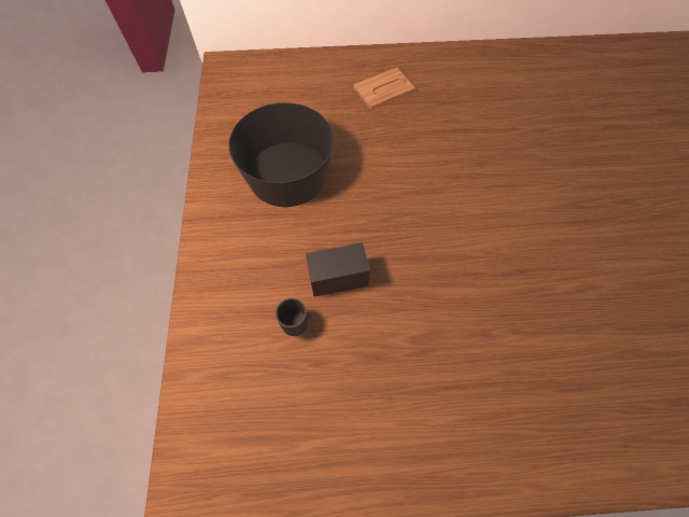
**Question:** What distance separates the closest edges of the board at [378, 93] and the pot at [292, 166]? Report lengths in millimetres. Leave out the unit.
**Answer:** 128

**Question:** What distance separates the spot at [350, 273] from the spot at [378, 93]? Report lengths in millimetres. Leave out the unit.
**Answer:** 374

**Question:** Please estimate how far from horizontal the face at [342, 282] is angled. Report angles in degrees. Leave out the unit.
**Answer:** 90

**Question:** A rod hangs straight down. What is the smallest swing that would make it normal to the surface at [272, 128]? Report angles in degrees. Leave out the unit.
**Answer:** 81

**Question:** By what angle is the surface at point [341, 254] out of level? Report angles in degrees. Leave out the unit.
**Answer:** 0

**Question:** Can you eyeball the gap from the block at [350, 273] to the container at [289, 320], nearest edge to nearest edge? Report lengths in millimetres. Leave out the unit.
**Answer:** 25

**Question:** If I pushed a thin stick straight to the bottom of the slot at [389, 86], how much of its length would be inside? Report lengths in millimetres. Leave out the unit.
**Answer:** 5

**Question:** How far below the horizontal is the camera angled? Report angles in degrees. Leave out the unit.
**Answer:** 63

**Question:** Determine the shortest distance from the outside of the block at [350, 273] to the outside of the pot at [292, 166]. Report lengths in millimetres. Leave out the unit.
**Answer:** 99

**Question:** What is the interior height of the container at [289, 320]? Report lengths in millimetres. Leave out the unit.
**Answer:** 38

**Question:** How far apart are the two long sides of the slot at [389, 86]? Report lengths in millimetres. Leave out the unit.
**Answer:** 23

